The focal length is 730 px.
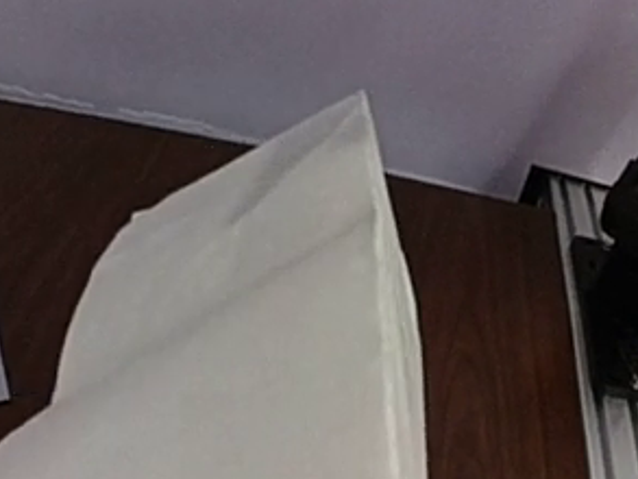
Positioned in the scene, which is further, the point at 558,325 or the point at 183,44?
the point at 183,44

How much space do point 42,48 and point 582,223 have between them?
62.3cm

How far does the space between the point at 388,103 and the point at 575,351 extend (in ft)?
1.093

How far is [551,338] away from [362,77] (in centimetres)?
33.6

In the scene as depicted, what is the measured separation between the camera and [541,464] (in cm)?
47.1

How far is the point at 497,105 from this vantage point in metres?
0.737

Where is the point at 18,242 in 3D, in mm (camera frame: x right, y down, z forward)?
(-251, 1, 580)

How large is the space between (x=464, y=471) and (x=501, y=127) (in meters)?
0.410

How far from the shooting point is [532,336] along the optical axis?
573 mm

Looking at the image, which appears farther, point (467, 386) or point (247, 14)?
point (247, 14)

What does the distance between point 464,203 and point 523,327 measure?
17.2 centimetres

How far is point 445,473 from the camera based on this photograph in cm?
45.6

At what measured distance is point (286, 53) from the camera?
744 millimetres

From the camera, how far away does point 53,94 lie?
817mm

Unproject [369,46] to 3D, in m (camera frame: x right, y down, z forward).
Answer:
(0.048, -0.195, 0.724)

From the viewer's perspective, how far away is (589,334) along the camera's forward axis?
0.575 metres

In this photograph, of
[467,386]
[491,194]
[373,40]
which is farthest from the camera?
[491,194]

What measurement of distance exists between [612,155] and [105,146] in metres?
0.529

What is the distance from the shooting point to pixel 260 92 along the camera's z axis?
2.542 feet

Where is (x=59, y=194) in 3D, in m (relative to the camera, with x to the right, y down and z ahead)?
(-0.234, -0.041, 0.636)

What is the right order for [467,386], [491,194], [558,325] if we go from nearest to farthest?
[467,386] < [558,325] < [491,194]

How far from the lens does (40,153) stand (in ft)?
2.242
